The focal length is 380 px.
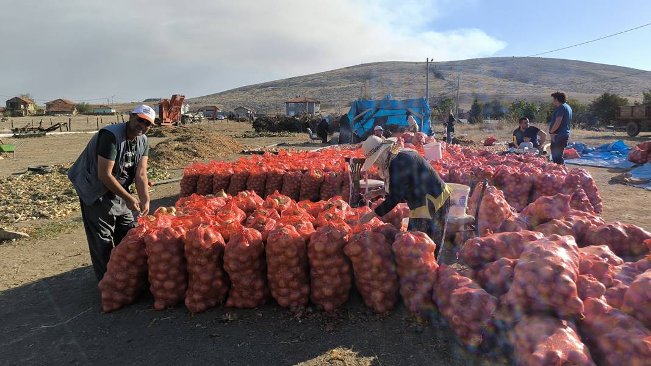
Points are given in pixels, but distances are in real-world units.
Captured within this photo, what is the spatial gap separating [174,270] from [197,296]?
295 millimetres

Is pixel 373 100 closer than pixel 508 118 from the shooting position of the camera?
Yes

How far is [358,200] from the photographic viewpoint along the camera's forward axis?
5422 mm

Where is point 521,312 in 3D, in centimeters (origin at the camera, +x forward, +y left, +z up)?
(222, -116, -76)

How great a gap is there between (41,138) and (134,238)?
26318 millimetres

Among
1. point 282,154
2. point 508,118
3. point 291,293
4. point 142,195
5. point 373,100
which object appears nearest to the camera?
point 291,293

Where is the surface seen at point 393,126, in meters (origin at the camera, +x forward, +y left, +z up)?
(16.95, -3.06, 2.55)

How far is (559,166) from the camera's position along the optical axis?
6.20 m

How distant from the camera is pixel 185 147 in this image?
14.2 metres

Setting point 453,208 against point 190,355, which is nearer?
point 190,355

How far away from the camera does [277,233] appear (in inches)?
120

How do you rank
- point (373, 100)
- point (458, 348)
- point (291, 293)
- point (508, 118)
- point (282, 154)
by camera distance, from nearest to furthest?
point (458, 348) → point (291, 293) → point (282, 154) → point (373, 100) → point (508, 118)

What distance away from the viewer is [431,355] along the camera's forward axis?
2.57m

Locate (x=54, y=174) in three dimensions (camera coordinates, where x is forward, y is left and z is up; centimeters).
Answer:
(1041, 751, 25)

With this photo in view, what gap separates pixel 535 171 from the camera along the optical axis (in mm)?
5711

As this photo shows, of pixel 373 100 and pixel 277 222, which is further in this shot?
pixel 373 100

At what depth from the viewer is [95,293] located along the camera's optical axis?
3.64m

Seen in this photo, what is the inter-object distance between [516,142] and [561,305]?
8.07 meters

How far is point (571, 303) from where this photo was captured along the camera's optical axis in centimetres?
209

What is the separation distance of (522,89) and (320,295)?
84.4m

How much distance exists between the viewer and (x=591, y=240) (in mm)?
3184

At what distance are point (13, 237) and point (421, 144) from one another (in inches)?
334

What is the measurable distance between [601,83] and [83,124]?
303 ft
